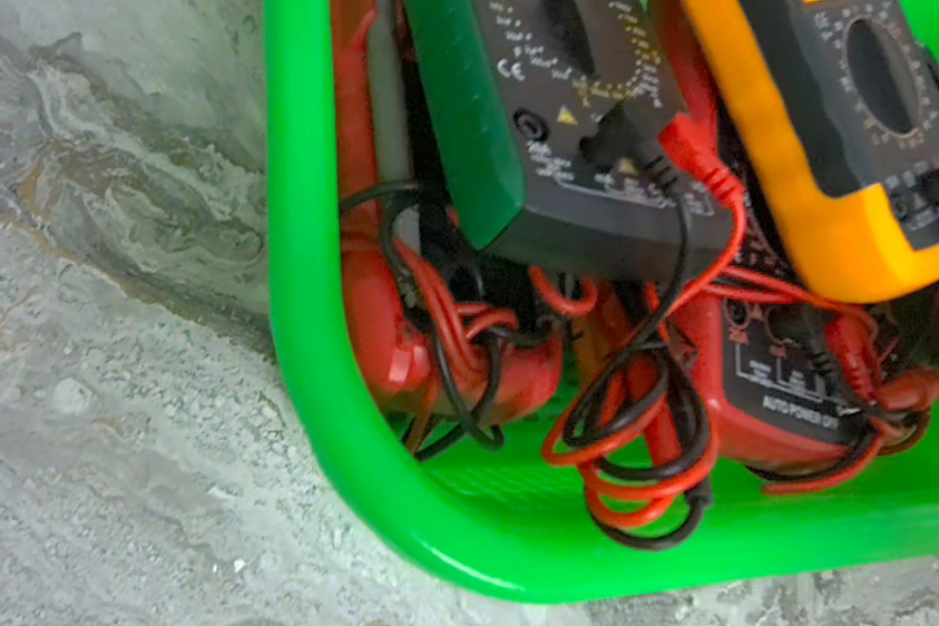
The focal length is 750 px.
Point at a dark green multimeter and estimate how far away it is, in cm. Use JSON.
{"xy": [532, 31], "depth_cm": 20.3}
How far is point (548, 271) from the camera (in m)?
0.20
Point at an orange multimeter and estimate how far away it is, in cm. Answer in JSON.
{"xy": [837, 96], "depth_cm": 21.3}
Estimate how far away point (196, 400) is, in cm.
23.8
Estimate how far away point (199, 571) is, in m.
0.23
